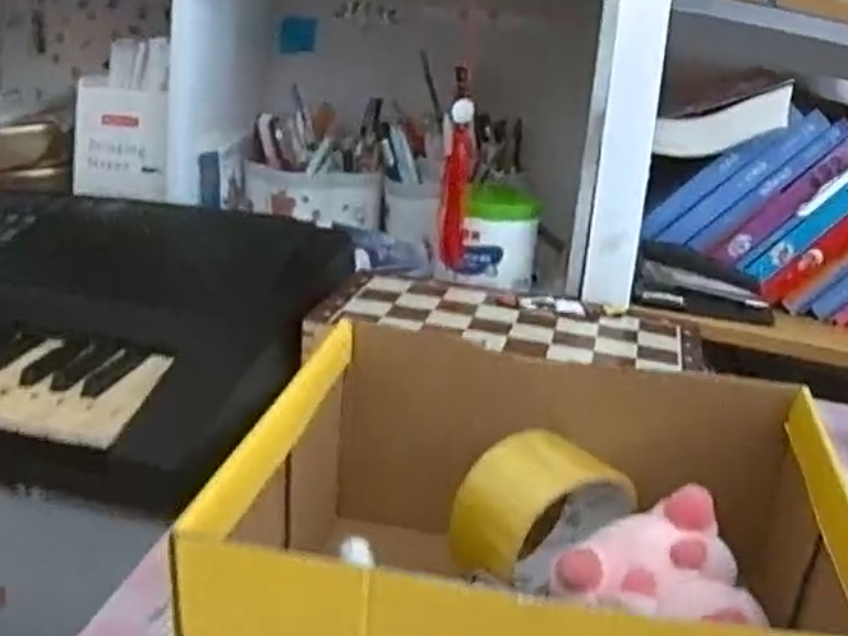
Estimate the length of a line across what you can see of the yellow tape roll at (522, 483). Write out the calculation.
Real size: about 7.7 cm
Edge pixels: (450, 545), (597, 458)
Size in the image = sqrt((597 - 450)^2 + (545 - 458)^2) = 171 px
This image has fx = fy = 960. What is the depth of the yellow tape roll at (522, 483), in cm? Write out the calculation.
Distance from the camera = focal length * real size / size in the image = 960 * 7.7 / 171 = 43.2 cm
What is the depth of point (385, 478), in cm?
49.2
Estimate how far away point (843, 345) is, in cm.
76.6
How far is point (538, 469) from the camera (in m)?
0.42
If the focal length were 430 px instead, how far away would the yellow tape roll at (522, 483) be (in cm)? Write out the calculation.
Distance from the camera = focal length * real size / size in the image = 430 * 7.7 / 171 = 19.4 cm
